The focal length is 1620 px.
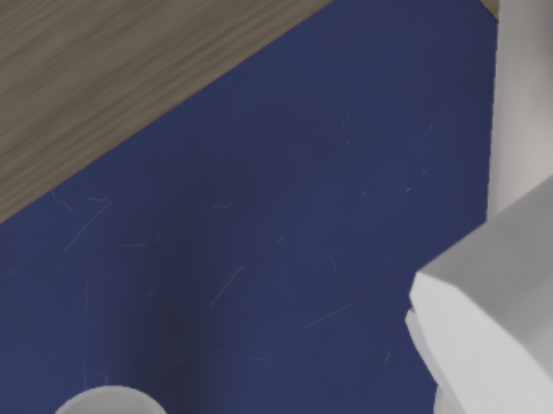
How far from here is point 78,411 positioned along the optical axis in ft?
2.65

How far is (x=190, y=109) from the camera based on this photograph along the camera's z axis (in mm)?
986

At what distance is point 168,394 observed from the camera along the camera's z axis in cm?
90.9

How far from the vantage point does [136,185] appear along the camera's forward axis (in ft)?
3.18
